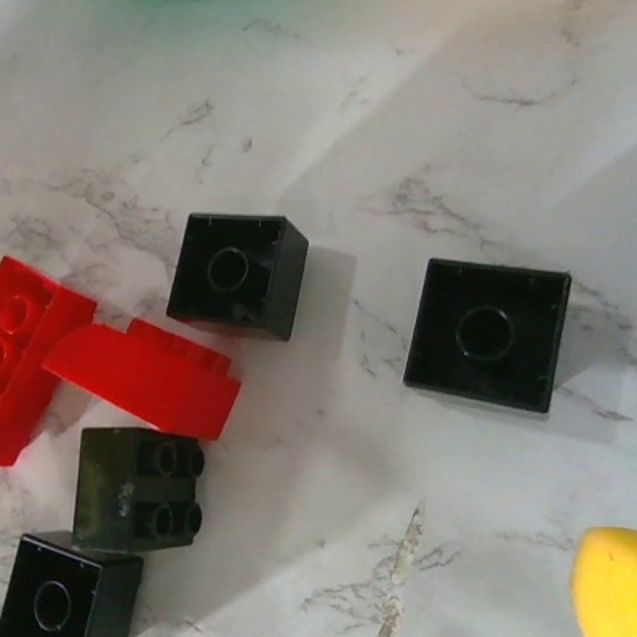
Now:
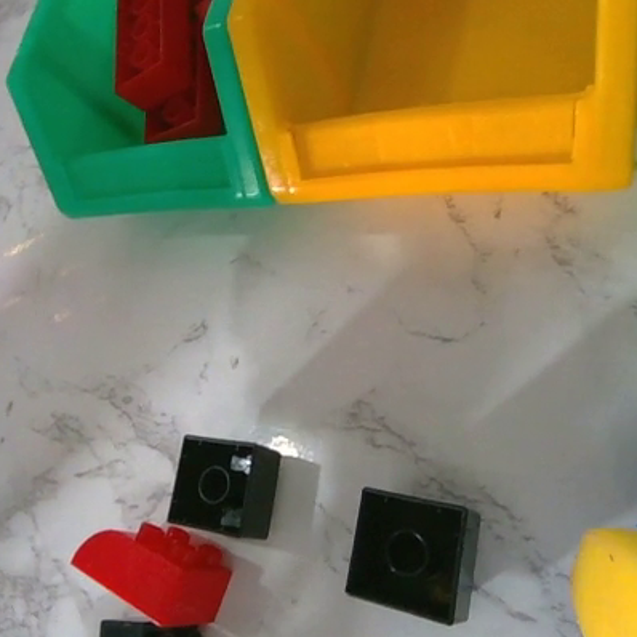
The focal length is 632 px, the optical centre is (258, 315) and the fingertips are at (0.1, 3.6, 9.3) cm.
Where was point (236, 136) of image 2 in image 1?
out of view
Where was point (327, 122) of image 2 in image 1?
out of view
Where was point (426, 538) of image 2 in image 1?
[512, 315]
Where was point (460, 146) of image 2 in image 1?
out of view
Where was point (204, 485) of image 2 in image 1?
[214, 271]
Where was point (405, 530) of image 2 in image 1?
[484, 307]
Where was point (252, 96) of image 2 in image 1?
out of view
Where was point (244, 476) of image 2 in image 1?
[267, 258]
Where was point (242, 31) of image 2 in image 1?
out of view
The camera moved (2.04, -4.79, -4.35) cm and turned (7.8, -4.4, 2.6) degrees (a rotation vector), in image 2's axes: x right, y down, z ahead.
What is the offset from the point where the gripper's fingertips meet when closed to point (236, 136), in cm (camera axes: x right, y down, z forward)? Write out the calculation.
Match in image 1: out of view, so can't triangulate
Estimated depth ≈ 23.2 cm
Right of the camera = (x − centre x) × depth / focal length = (236 − 258) × 23.2 / 632 = -0.8 cm
Down from the camera = (y − centre y) × depth / focal length = (136 − 315) × 23.2 / 632 = -6.6 cm
Offset = (right, down, depth) − fingertips = (-0.8, -6.6, 23.2) − (0.1, 3.6, 9.3) = (-0.9, -10.2, 13.9) cm
Is that point where the fingertips would close? no
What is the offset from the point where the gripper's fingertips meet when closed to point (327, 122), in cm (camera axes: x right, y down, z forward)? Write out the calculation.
Match in image 1: out of view, so can't triangulate
Estimated depth ≈ 21.7 cm
Right of the camera = (x − centre x) × depth / focal length = (327 − 258) × 21.7 / 632 = 2.4 cm
Down from the camera = (y − centre y) × depth / focal length = (122 − 315) × 21.7 / 632 = -6.6 cm
Offset = (right, down, depth) − fingertips = (2.4, -6.6, 21.7) − (0.1, 3.6, 9.3) = (2.3, -10.2, 12.4) cm
Is that point where the fingertips would close? no
